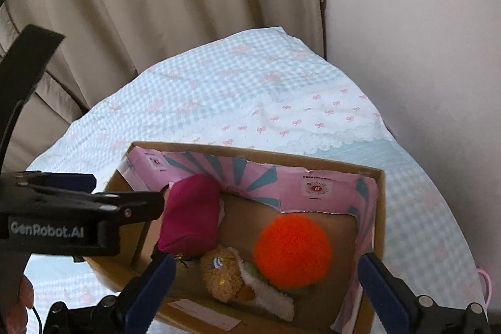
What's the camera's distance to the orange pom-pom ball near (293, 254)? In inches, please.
The z-distance from the camera to the orange pom-pom ball near (293, 254) is 7.3 in.
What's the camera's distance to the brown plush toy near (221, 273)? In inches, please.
The z-distance from the camera to the brown plush toy near (221, 273) is 8.2 in.
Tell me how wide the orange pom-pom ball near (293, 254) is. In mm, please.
Width-wise, the orange pom-pom ball near (293, 254) comes in at 70 mm.
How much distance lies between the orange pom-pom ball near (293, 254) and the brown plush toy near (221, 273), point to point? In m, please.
The distance from the orange pom-pom ball near (293, 254) to the brown plush toy near (221, 273) is 0.079 m.
